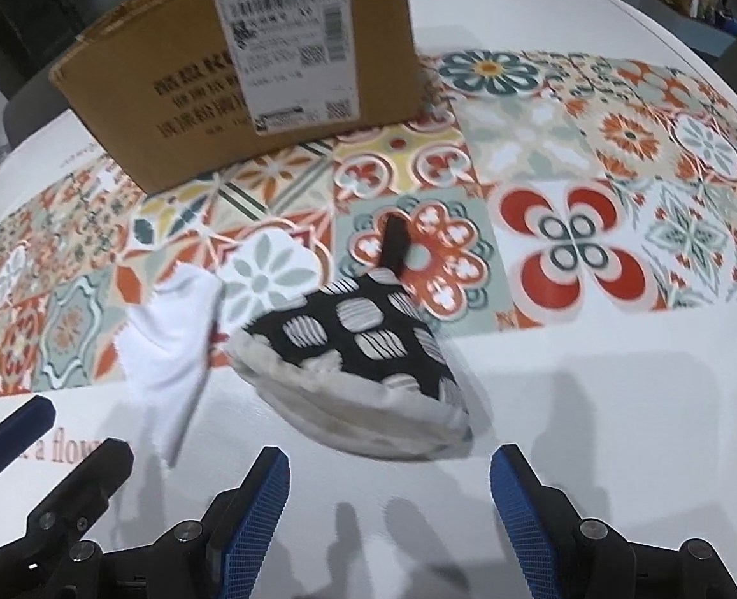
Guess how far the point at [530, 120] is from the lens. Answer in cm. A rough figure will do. 25 centimetres
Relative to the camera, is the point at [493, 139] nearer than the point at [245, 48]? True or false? false
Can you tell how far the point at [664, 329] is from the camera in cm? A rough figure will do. 17 centimetres
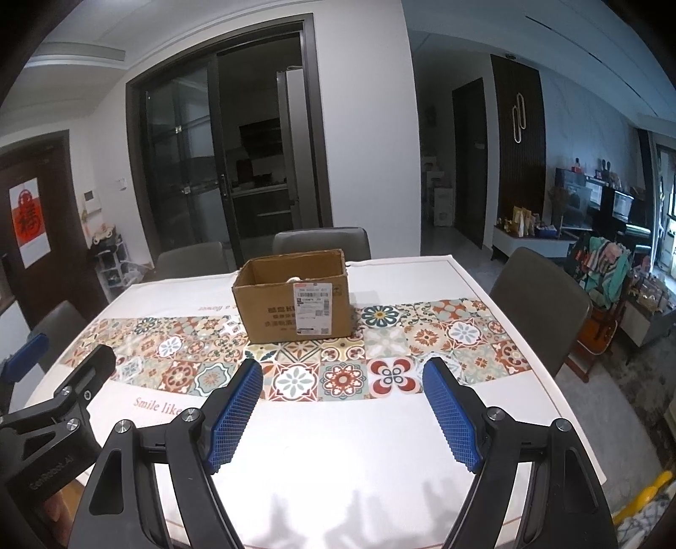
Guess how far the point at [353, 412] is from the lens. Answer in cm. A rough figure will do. 39 centimetres
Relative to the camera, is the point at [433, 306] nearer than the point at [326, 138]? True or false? true
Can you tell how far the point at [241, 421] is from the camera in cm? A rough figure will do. 9 centimetres
